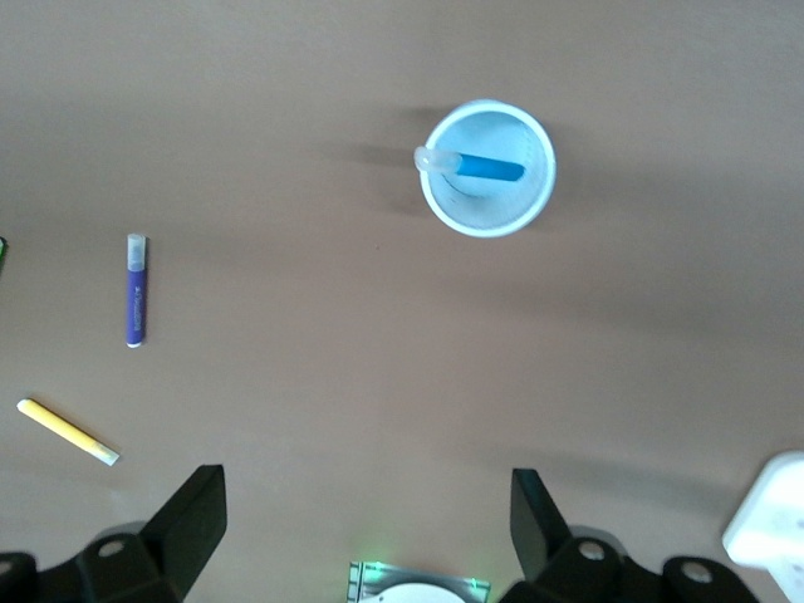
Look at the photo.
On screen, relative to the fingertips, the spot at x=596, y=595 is lower.
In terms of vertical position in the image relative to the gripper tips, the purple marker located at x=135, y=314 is further up.
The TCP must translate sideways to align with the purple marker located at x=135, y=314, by 27 centimetres left.
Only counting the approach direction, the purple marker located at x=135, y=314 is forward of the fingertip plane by 35 centimetres.
